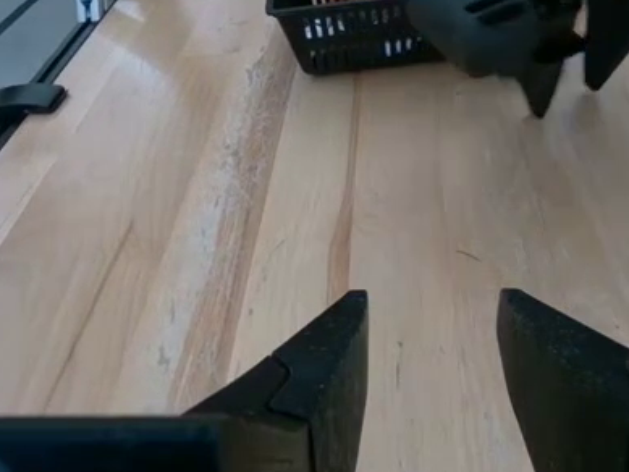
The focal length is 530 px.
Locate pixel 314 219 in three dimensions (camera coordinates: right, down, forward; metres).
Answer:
(0.001, -0.009, 0.275)

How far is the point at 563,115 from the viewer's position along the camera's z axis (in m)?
0.293

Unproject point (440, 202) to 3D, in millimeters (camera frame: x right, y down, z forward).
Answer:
(65, -17, 265)

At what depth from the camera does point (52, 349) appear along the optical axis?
0.821 ft

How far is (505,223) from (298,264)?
0.337 ft

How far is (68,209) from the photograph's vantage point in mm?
315

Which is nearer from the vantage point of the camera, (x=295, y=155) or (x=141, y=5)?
(x=295, y=155)

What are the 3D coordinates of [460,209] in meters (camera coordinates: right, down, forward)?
(0.074, -0.014, 0.260)

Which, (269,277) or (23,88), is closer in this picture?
(269,277)

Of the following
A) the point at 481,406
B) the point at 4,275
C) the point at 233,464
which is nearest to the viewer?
the point at 233,464

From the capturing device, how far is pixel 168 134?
34.8cm

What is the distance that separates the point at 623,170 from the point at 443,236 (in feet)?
0.343

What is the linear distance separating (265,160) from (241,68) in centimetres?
11.0

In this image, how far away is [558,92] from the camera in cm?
30.7

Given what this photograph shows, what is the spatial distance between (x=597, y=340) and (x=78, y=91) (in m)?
0.412

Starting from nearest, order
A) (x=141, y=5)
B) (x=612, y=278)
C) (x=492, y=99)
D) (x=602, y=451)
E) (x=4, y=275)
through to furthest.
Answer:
1. (x=602, y=451)
2. (x=612, y=278)
3. (x=4, y=275)
4. (x=492, y=99)
5. (x=141, y=5)

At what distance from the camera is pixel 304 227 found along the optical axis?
0.272m

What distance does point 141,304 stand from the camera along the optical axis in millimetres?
258

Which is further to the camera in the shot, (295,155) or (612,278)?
(295,155)

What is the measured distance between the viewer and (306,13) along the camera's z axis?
1.009 feet

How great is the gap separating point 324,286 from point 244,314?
37mm

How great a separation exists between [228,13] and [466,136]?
0.260m

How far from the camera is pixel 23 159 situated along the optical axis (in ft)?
1.170
